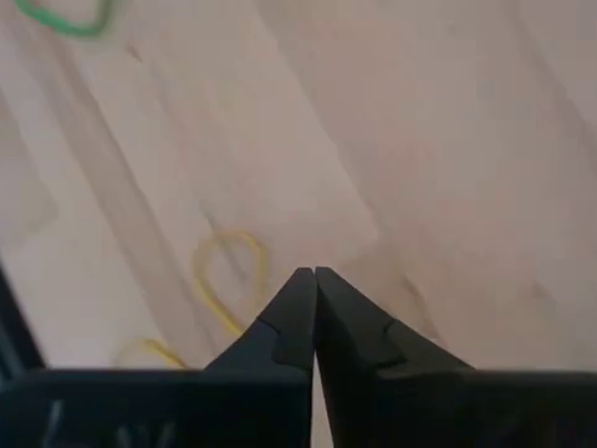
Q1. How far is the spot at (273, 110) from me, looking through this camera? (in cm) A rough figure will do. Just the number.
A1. 19

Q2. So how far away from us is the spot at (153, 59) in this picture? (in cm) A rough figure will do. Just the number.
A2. 19

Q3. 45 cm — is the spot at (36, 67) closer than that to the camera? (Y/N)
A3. Y.

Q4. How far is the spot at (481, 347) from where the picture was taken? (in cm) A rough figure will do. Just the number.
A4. 18

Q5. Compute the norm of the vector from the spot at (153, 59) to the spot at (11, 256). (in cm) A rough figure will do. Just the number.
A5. 13

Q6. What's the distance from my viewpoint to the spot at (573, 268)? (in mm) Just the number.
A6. 171

